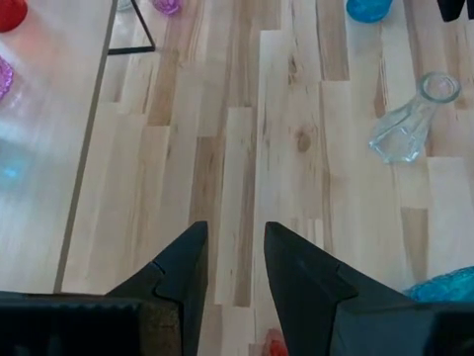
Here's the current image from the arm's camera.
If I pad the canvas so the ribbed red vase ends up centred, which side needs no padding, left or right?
right
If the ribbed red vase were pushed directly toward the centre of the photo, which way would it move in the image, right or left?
right
